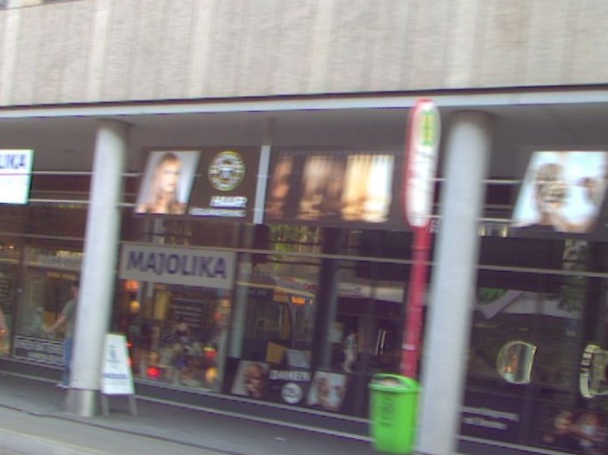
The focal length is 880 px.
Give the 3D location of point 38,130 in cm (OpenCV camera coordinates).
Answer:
(-389, -133, 1338)

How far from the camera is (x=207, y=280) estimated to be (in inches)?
586

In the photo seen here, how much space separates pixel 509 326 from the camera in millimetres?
18248

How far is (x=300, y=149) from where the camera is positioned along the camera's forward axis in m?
10.5

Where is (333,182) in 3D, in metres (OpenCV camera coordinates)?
(0.34, -0.47, 10.16)

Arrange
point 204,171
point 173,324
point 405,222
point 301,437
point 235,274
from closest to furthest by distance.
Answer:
point 405,222 → point 204,171 → point 301,437 → point 235,274 → point 173,324

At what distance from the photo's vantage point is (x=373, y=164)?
9.95 meters

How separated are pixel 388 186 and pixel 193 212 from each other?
8.81 ft

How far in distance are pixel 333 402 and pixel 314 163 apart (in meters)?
4.41

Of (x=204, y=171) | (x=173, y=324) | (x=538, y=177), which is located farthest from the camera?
(x=173, y=324)

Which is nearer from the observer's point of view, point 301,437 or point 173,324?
point 301,437

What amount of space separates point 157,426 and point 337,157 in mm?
4215

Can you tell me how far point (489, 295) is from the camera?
61.0 ft

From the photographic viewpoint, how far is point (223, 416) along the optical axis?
14228 mm

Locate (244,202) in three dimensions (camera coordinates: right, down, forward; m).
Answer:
(-0.70, -0.27, 10.79)

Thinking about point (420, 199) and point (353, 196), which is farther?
point (353, 196)

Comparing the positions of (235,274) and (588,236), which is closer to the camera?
(588,236)

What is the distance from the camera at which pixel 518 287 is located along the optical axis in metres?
18.3

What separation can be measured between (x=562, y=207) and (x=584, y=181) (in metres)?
0.32

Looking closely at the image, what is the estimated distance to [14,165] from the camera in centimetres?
1306

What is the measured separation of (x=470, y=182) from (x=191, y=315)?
47.3 feet

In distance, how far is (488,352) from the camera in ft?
60.3

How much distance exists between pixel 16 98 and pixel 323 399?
19.8 feet
